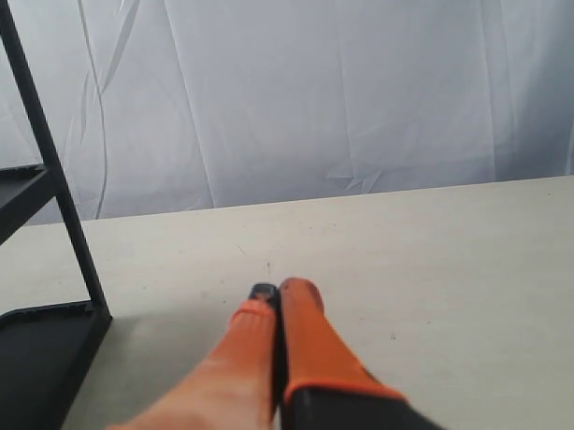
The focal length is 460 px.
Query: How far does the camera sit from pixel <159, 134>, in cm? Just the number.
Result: 70.1
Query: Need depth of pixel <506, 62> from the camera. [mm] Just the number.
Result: 628
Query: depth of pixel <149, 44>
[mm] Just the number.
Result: 641
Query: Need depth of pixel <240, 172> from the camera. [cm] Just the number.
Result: 72.3
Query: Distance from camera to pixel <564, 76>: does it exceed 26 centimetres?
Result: yes
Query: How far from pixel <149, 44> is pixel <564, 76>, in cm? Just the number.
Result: 57.7
